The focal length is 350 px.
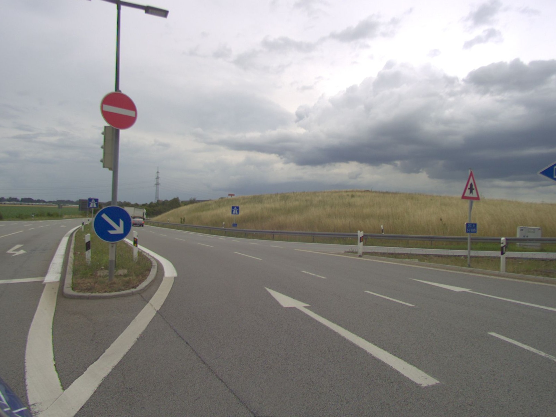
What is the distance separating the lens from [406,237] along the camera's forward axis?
72.8ft

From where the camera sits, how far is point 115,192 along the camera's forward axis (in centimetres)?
924

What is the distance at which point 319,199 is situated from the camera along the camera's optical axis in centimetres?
5360

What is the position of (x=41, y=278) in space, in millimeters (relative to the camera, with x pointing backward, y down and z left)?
(-8051, 1622, 5615)

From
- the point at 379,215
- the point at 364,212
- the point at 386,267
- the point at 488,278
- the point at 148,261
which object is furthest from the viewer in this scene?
the point at 364,212

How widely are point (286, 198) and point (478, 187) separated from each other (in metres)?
51.6

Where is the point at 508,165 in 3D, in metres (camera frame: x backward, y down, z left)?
(-12.71, -1.51, -8.24)

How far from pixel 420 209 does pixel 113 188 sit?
113 ft

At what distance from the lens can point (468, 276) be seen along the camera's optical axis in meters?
9.56

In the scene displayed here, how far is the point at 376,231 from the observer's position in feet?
92.0

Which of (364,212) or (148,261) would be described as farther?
(364,212)

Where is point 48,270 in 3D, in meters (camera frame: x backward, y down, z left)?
(-9.18, 1.64, 6.21)

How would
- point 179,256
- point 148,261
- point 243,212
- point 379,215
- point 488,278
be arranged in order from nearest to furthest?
1. point 488,278
2. point 148,261
3. point 179,256
4. point 379,215
5. point 243,212

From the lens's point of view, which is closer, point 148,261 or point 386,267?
point 148,261

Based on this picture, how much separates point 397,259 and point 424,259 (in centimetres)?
217

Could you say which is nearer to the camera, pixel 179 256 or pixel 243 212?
pixel 179 256

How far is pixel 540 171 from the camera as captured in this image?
12.1 m

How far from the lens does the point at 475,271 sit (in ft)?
33.9

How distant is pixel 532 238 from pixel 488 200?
2546 cm

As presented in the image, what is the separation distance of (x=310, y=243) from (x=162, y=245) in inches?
421

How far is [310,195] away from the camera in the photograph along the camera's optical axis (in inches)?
2578

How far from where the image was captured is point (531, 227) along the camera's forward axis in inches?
997

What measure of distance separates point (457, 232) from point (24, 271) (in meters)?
25.8
